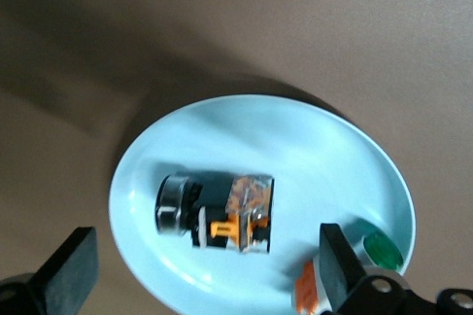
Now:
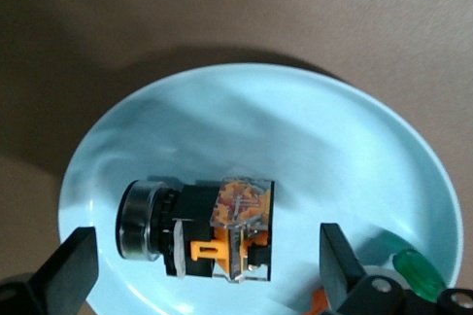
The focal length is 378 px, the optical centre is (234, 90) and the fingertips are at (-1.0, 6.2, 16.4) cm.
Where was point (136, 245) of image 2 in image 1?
[170, 223]
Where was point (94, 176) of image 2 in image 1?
[136, 171]
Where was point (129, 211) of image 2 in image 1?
[165, 198]
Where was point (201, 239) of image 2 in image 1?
[219, 221]
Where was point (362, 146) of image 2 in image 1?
[343, 154]
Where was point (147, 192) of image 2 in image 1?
[178, 184]
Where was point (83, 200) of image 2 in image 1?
[127, 190]
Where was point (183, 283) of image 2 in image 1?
[203, 254]
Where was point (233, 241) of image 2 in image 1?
[242, 224]
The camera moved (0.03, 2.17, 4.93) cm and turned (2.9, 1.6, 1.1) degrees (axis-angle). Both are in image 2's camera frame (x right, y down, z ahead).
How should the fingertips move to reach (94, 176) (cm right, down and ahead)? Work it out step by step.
In image 1: (136, 171)
Lens distortion: small
Without the rotation = (136, 171) rotated by (-2.9, -1.6, -1.1) degrees = (125, 194)
Shift in x = 125 - 94 = 31 px
Pixels from centre = 125 - 234 = -109 px
Depth = (focal length × move right - pixels from centre × move ahead) / shift = (378 × 0.03 - (-109) × 4.93) / 31 = (11.34 - (-537.37)) / 31 = 548.71 / 31 = 17.7 cm
Right of the camera = (x - centre x) × depth / focal length = (94 - 234) × 17.7 / 378 = -6.6 cm
Down from the camera = (y - centre y) × depth / focal length = (176 - 90) × 17.7 / 378 = 4.0 cm
Offset = (right, down, depth) - fingertips = (-6.6, 4.0, 17.7) - (-1.0, 6.2, 16.4) = (-5.6, -2.2, 1.3) cm
Between the fingers? no
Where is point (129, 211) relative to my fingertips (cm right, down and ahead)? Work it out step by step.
In image 1: (165, 198)
Lens distortion: small
Without the rotation = (165, 198) rotated by (-2.9, -1.6, -1.1) degrees = (155, 221)
Shift in x = 155 - 129 = 26 px
Pixels from centre = 155 - 234 = -79 px
Depth = (focal length × move right - pixels from centre × move ahead) / shift = (378 × 0.03 - (-79) × 4.93) / 26 = (11.34 - (-389.47)) / 26 = 400.81 / 26 = 15.4 cm
Right of the camera = (x - centre x) × depth / focal length = (129 - 234) × 15.4 / 378 = -4.3 cm
Down from the camera = (y - centre y) × depth / focal length = (211 - 90) × 15.4 / 378 = 4.9 cm
Offset = (right, down, depth) - fingertips = (-4.3, 4.9, 15.4) - (-1.0, 6.2, 16.4) = (-3.3, -1.3, -1.0) cm
Between the fingers? maybe
